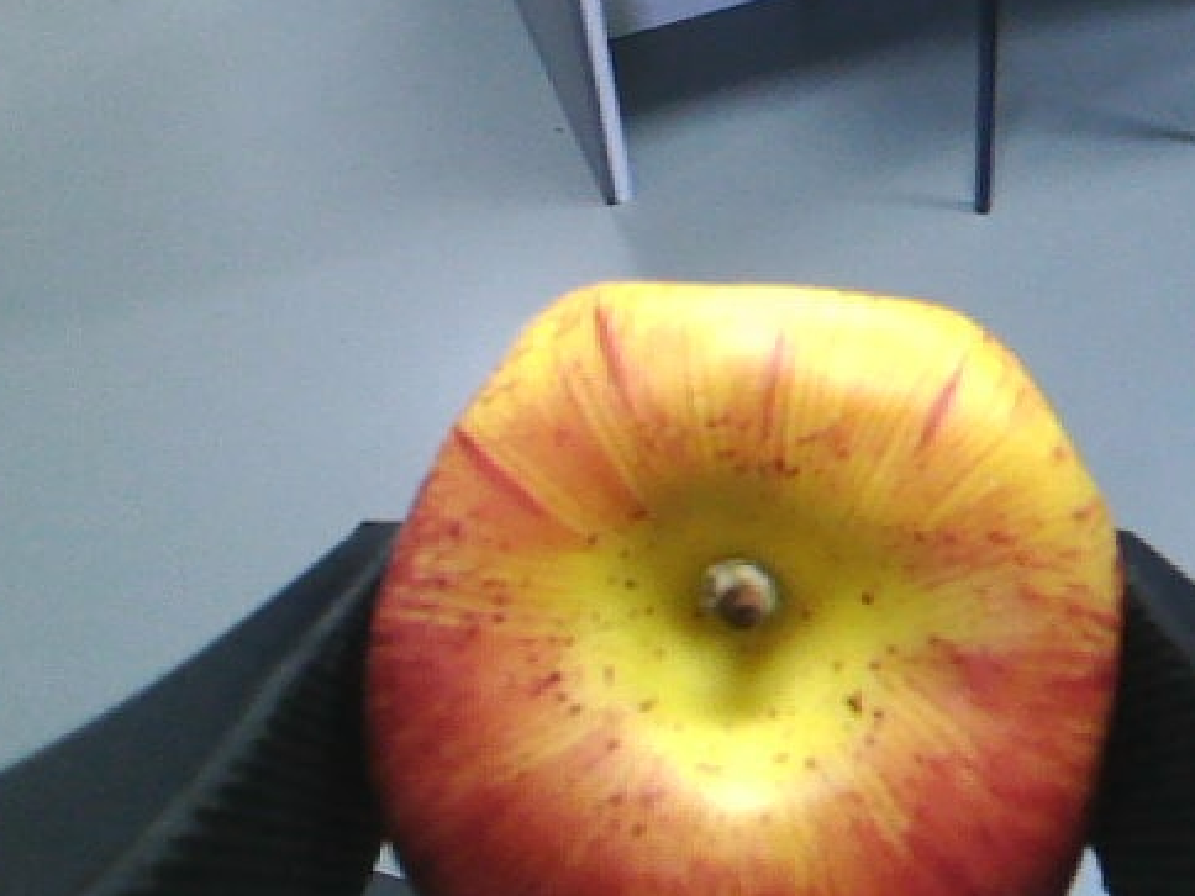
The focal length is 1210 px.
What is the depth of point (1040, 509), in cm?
10.9
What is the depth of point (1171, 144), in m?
1.649
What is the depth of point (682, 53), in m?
1.793
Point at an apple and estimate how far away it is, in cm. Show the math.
Pixel: (746, 625)
Edge pixels: (376, 610), (1119, 610)
Span in the image = 1119 - 376 = 743 px
Actual span ~ 6.6 cm
Depth = focal length * actual span / span in the image = 1210 * 6.6 / 743 = 10.7 cm
